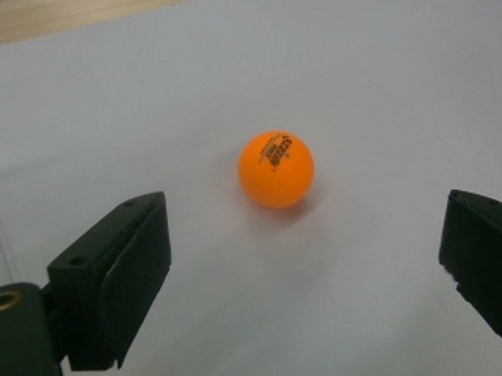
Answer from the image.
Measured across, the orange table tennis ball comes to 3.7cm.
